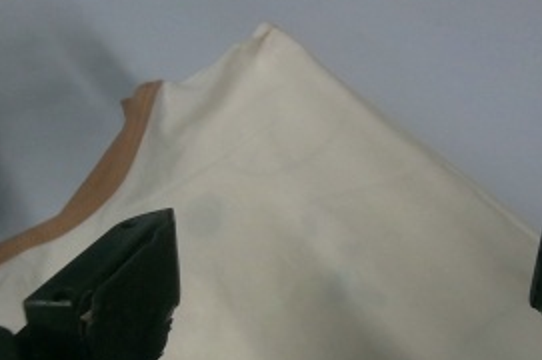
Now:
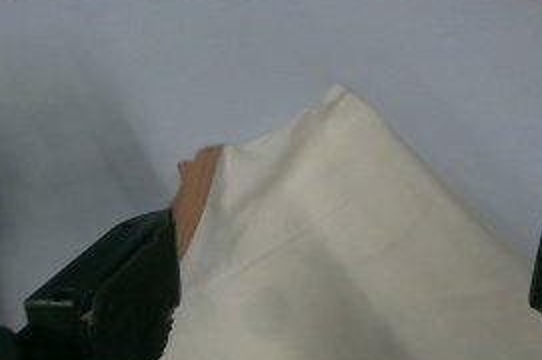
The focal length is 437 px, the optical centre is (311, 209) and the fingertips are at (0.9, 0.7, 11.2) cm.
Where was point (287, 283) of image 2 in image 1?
[222, 189]
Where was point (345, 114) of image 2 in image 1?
[274, 48]
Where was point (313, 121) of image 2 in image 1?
[243, 55]
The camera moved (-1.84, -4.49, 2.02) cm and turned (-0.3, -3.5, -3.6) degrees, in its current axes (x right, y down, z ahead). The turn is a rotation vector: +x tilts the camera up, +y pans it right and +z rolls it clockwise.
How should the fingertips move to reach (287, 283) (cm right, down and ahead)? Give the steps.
Match in image 1: (222, 189)
Lens distortion: small
Without the rotation = (222, 189) rotated by (0.3, 3.5, 3.6) degrees = (251, 182)
Shift in y = 182 - 283 = -101 px
Pixels from centre = 182 - 209 = -27 px
Depth = (focal length * move down - pixels from centre * move ahead) / shift = (437 * (-4.49) - (-27) * 2.02) / (-101) = (-1962.13 - (-54.54)) / (-101) = -1907.59 / (-101) = 18.9 cm
Right of the camera = (x - centre x) * depth / focal length = (287 - 311) * 18.9 / 437 = -1.0 cm
Down from the camera = (y - centre y) * depth / focal length = (283 - 209) * 18.9 / 437 = 3.2 cm
From the fingertips = (right, down, depth) - fingertips = (-1.0, 3.2, 18.9) - (0.9, 0.7, 11.2) = (-1.9, 2.5, 7.7) cm
Would closing now pinch that exact spot? no
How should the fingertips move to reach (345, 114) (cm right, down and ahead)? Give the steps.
Match in image 1: (274, 48)
Lens distortion: small
Without the rotation = (274, 48) rotated by (0.3, 3.5, 3.6) degrees = (311, 45)
Shift in y = 45 - 114 = -69 px
Pixels from centre = 45 - 209 = -164 px
Depth = (focal length * move down - pixels from centre * move ahead) / shift = (437 * (-4.49) - (-164) * 2.02) / (-69) = (-1962.13 - (-331.28)) / (-69) = -1630.85 / (-69) = 23.6 cm
Right of the camera = (x - centre x) * depth / focal length = (345 - 311) * 23.6 / 437 = 1.8 cm
Down from the camera = (y - centre y) * depth / focal length = (114 - 209) * 23.6 / 437 = -5.1 cm
From the fingertips = (right, down, depth) - fingertips = (1.8, -5.1, 23.6) - (0.9, 0.7, 11.2) = (0.9, -5.8, 12.4) cm
Would closing now pinch that exact spot? no
